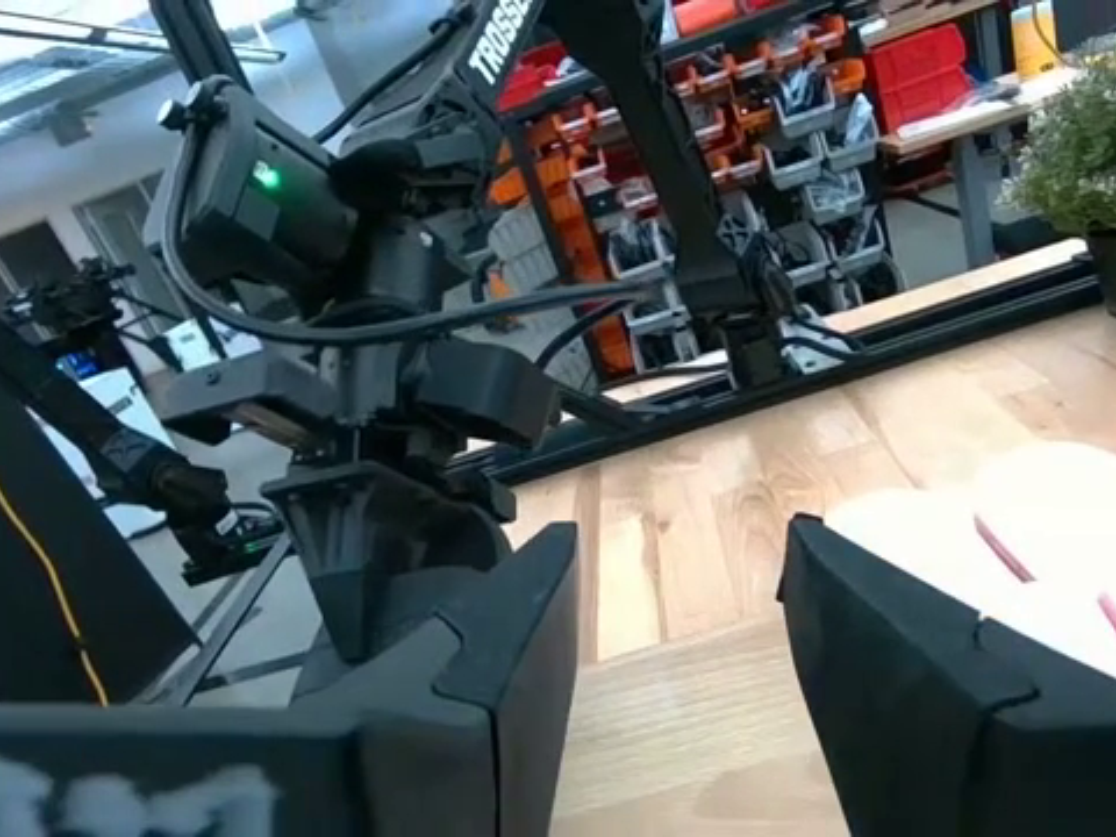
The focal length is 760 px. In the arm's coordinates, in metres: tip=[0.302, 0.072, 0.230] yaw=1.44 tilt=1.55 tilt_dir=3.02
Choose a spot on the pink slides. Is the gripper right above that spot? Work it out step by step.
Pink slides: pixel (1114, 559)
Going straight down, the gripper lands: below the image
Offset right in the image ≈ 0.134 m
Offset up in the image ≈ 0.142 m
Image right, in the arm's axes = (cos(yaw), sin(yaw)) = (cos(1.44), sin(1.44)) = (0.130, 0.991)
Image up, in the arm's axes = (-sin(yaw), cos(yaw)) = (-0.991, 0.130)
Move = offset right × image right + offset up × image up = 0.134 × (0.130, 0.991) + 0.142 × (-0.991, 0.130) = (-0.123, 0.151) m
New position = tip + move = (0.302, 0.072) + (-0.123, 0.151) = (0.179, 0.223) m
Distance to move = √((-0.123)² + 0.151²) = 0.195 m
Lined up (within 0.02 m)? 0.195 ≥ 0.02, so no
